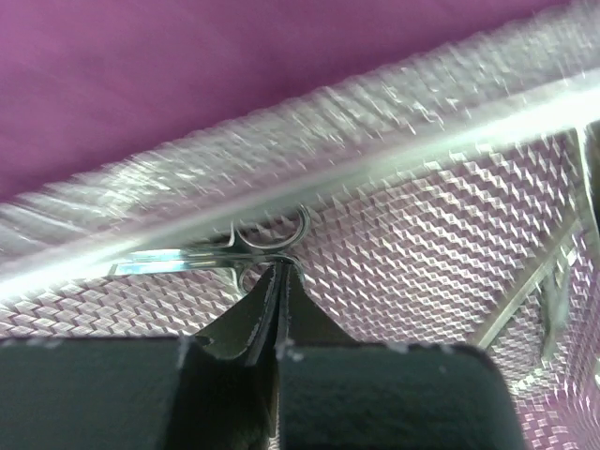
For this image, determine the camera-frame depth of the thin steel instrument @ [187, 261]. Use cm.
approx. 14 cm

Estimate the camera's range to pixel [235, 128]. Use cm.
approx. 12 cm

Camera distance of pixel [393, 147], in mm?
approx. 123 mm

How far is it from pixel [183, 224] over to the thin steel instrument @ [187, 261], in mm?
approx. 19 mm

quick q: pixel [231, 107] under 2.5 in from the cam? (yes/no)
no

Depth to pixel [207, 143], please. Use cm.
approx. 12 cm

